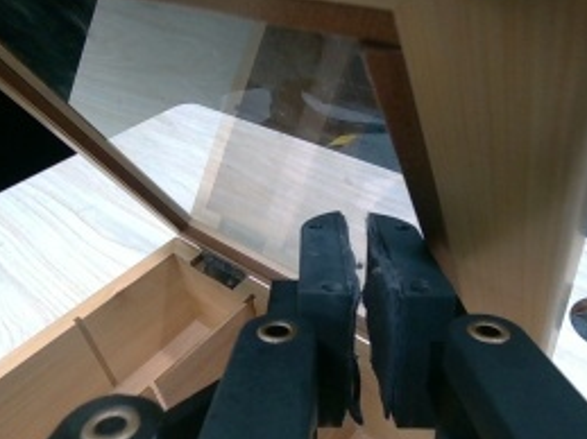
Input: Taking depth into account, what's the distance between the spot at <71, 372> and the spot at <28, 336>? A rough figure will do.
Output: about 11 cm
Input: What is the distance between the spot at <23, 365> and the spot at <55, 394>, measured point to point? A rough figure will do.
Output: about 3 cm
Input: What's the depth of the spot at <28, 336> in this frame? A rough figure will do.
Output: about 37 cm
